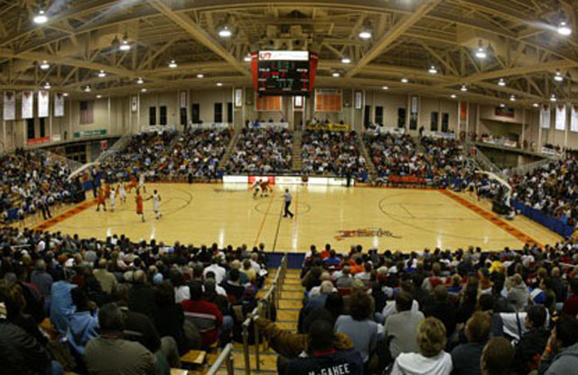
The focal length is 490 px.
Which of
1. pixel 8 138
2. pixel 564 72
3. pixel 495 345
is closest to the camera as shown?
pixel 495 345

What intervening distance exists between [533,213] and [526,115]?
88.7 feet

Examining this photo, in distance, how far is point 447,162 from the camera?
42.6 metres

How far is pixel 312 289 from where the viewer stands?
339 inches

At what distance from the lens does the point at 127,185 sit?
109 feet

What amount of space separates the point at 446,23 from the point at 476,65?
6.73m

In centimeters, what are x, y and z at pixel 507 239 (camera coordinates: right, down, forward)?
(982, 234, 2223)

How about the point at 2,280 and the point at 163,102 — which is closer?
the point at 2,280

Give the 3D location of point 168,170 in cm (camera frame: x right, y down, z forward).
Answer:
(-983, -136, 4025)

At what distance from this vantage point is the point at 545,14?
1662 centimetres

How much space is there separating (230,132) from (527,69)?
29201 millimetres

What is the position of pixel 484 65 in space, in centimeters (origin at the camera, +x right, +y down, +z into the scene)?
(1265, -792, 3194)

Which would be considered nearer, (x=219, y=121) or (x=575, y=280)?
(x=575, y=280)

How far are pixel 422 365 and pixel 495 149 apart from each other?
5352 centimetres

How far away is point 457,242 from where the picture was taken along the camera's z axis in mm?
21125

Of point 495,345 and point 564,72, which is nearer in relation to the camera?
point 495,345

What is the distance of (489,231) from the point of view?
2367 cm

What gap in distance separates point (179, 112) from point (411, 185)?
83.7ft

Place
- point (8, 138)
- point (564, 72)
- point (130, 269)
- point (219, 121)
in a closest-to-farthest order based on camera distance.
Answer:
point (130, 269)
point (564, 72)
point (8, 138)
point (219, 121)

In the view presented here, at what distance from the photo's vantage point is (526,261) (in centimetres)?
1281

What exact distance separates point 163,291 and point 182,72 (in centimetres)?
3173

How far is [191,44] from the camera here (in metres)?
32.5

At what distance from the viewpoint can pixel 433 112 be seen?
51.8 meters
